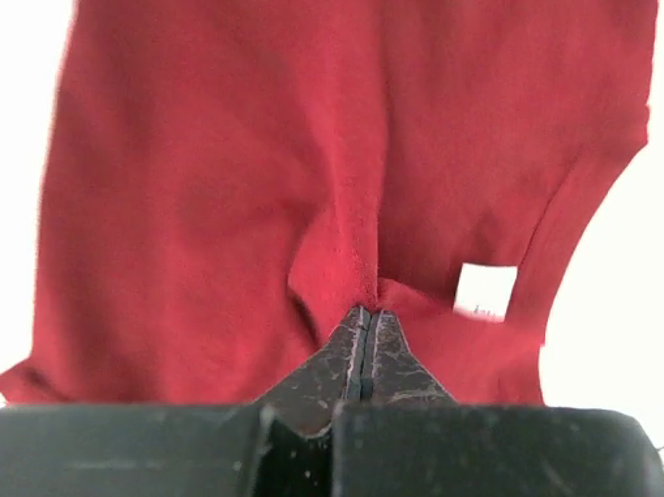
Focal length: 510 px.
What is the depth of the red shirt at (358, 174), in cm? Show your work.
Real size ≈ 26.9 cm
Endpoints: (46, 174), (618, 174)
Apparent size = 618 - 46 = 572 px
Depth = focal length · real size / apparent size = 510 · 26.9 / 572 = 24.0 cm
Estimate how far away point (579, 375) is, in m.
0.29
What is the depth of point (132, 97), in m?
0.22
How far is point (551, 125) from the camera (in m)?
0.23
